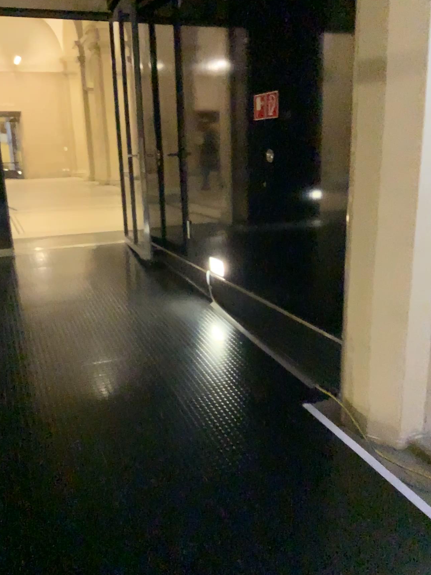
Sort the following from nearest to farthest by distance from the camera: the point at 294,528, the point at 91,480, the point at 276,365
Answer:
the point at 294,528, the point at 91,480, the point at 276,365

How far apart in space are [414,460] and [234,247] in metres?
2.10

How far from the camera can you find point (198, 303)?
4.52 m

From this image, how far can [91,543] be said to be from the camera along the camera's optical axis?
1961 millimetres

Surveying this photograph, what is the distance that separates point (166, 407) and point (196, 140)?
261cm

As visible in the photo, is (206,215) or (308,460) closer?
(308,460)

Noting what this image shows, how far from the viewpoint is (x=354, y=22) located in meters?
2.43

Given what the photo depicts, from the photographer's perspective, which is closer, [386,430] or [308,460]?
[308,460]

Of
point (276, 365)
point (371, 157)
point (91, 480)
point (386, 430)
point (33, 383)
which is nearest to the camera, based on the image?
point (91, 480)

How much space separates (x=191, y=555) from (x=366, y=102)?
2.03 m

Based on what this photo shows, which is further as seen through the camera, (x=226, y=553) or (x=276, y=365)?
(x=276, y=365)

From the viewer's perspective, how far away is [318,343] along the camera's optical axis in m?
3.13

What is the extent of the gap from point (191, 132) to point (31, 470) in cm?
320

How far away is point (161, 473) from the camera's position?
7.71 feet

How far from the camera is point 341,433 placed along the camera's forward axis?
8.71 feet

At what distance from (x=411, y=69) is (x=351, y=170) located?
50 centimetres

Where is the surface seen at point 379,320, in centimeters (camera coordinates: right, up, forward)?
(80, -16, 264)

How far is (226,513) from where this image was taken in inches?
83.2

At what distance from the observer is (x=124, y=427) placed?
2.69 m

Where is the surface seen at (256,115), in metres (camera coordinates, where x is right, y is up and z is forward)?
(0.26, 1.11, 3.46)

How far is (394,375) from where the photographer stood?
2650 mm

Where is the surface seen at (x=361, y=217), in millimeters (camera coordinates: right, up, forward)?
(705, 336, 2591)

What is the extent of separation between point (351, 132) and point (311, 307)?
1.09 m
